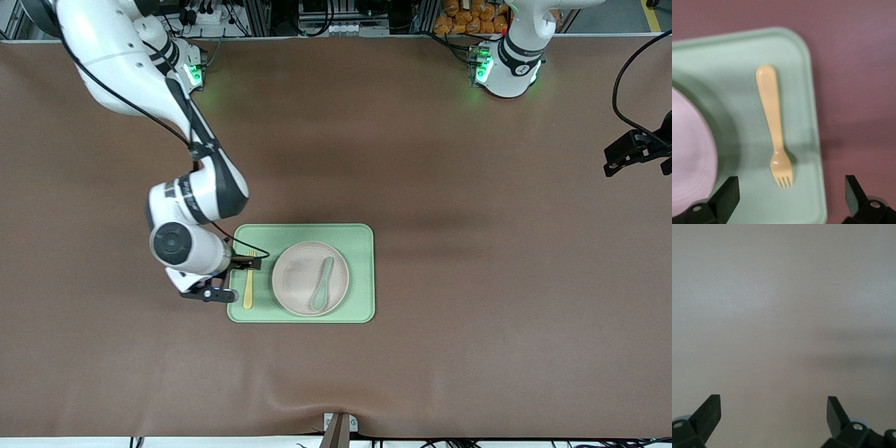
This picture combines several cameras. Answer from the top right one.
For the fingertips to be even with the tray located at (x=803, y=70), the arm must advance 52 mm.
To face the plate located at (x=677, y=149) head-on, the hand should translate 153 mm left and 4 mm up.
In this image, the depth of the plate located at (x=677, y=149) is roughly 231 mm.
Projected onto the approach axis, the distance from the fingertips to the fork located at (x=774, y=126) comes to 59 mm.
In my own camera frame, to point at the fork located at (x=774, y=126) I have to go up.
The TCP must translate sideways to align with the fork located at (x=774, y=126), by 25 mm left.
The horizontal offset in the image from the tool tip to the tray located at (x=803, y=70) is 10 mm right.
The gripper, to aim squarely at the tray located at (x=803, y=70), must move in the image up.
